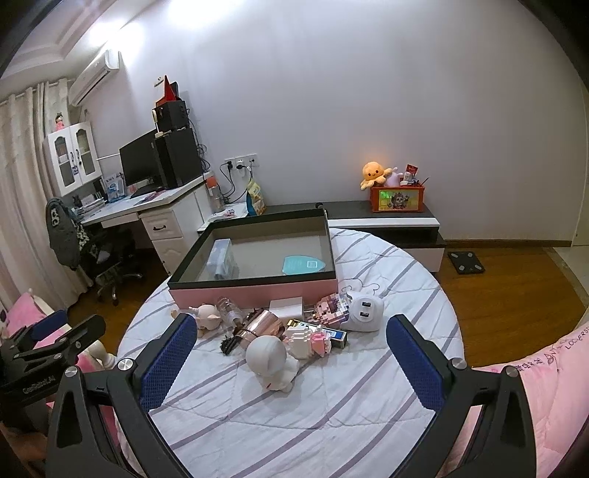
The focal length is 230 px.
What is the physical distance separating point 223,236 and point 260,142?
1.086 meters

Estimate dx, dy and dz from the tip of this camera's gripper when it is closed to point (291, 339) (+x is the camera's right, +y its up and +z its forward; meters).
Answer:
(0.001, -0.068, 0.128)

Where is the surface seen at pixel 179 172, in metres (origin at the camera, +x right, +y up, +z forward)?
(-0.706, 0.507, 1.271)

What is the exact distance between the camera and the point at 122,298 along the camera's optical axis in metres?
1.565

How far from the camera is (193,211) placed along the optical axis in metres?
1.356

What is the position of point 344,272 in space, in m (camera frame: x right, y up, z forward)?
(0.094, -0.035, 0.388)

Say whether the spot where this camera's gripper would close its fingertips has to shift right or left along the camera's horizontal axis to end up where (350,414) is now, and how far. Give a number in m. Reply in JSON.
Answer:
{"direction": "right", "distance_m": 0.062}

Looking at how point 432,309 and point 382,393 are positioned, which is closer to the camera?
point 382,393

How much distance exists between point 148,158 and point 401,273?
5.981 feet

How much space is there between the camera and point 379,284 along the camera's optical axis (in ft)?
1.139

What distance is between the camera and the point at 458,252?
54.79 inches

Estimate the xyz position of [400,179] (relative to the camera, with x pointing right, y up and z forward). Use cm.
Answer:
(67.8, 44.5, 122.8)

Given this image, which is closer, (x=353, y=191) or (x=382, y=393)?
(x=382, y=393)

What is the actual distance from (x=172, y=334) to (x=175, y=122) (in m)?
1.535

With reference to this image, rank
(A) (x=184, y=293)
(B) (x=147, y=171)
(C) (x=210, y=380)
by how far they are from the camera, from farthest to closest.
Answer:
(B) (x=147, y=171)
(A) (x=184, y=293)
(C) (x=210, y=380)

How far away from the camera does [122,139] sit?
1.495 metres

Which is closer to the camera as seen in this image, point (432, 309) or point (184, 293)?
point (432, 309)

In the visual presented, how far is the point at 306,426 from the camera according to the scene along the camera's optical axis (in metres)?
0.183

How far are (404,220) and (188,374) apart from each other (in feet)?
4.040

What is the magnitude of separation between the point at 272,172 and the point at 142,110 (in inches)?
51.22

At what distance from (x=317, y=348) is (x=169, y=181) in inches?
56.32

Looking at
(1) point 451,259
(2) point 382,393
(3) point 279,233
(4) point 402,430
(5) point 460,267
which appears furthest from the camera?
(1) point 451,259

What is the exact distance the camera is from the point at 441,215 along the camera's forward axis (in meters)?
1.383

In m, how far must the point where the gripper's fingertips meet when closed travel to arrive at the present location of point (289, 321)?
0.181

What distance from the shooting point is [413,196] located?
45.94 inches

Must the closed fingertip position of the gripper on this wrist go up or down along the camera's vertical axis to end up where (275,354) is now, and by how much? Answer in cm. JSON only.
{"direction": "down", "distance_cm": 6.8}

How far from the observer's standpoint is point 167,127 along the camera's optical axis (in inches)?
44.46
